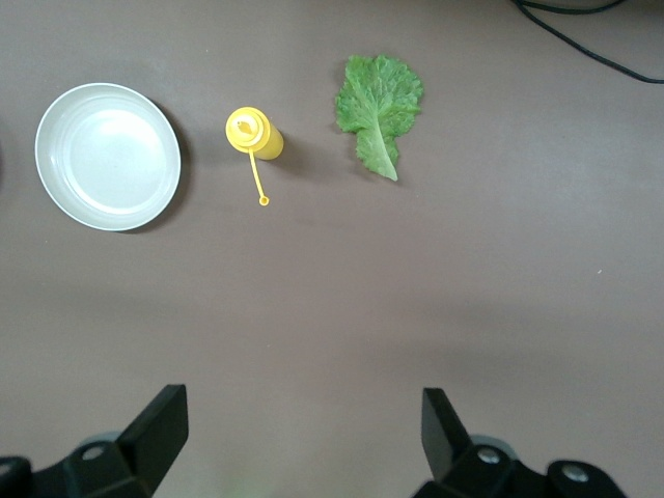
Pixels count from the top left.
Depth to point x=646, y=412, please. 0.632 meters
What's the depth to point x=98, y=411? 0.636 meters
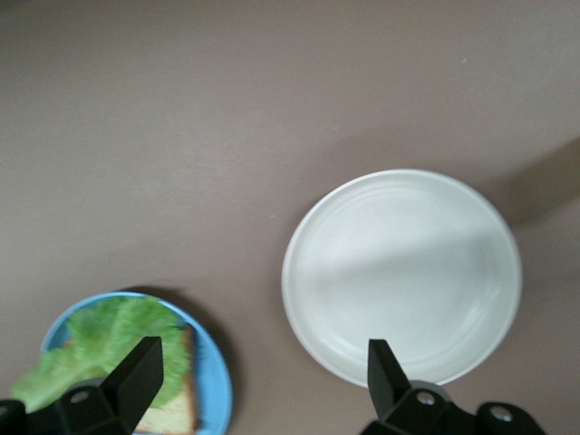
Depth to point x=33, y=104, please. 0.348 meters
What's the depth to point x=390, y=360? 0.127 meters
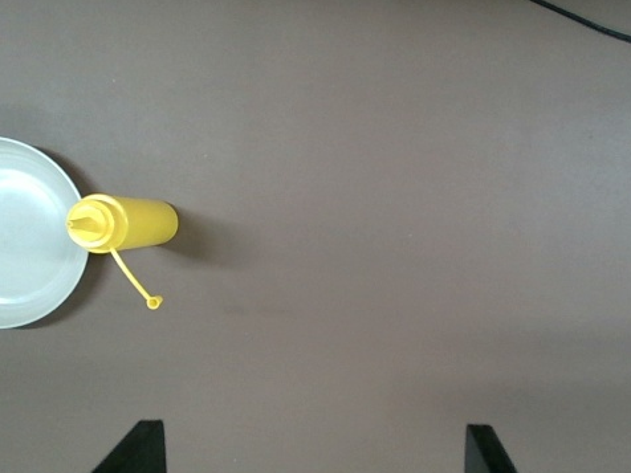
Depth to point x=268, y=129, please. 0.552 meters
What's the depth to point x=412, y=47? 0.540 meters
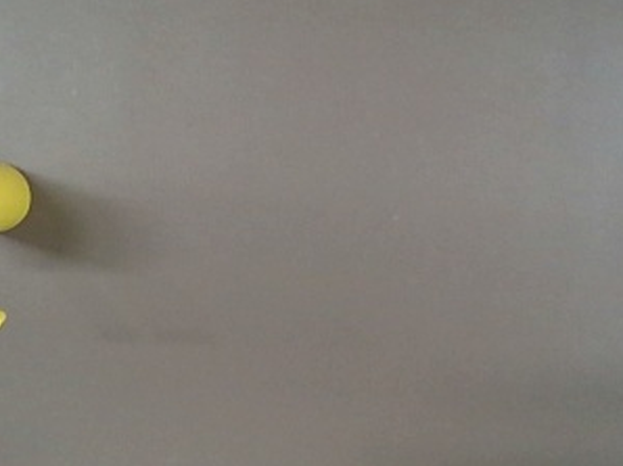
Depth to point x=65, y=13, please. 0.544 meters
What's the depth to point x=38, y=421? 0.560 meters
